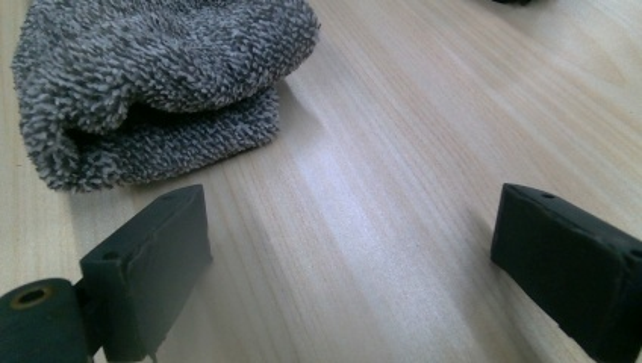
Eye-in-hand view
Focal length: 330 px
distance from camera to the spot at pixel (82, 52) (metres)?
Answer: 0.085m.
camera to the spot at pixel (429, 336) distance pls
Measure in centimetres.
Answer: The depth is 8.9cm.
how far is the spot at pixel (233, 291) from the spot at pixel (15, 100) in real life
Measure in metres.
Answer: ~0.123m
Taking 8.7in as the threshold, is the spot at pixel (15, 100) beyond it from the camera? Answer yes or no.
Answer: no
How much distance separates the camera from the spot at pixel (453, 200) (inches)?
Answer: It's about 4.3in away.
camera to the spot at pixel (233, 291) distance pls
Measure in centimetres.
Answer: 9.6cm or so.
